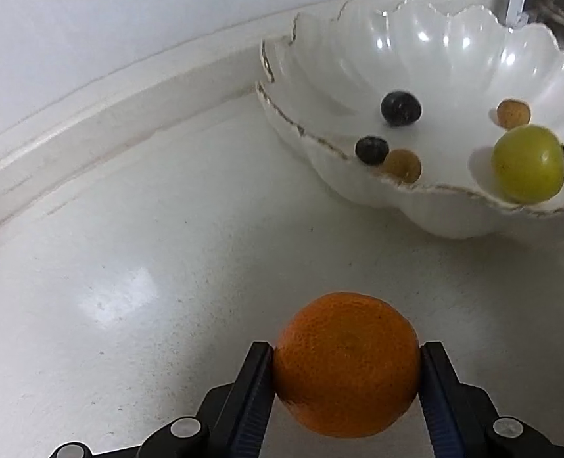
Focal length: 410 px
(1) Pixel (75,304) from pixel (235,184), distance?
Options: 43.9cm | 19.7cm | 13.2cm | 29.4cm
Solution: 13.2cm
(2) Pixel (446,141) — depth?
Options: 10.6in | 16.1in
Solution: 10.6in
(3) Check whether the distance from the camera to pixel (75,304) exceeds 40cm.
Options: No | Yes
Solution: No
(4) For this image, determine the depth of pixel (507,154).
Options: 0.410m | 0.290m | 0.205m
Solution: 0.205m
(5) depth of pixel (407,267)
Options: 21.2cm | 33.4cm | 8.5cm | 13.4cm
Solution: 21.2cm
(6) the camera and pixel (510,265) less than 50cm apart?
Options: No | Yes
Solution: Yes
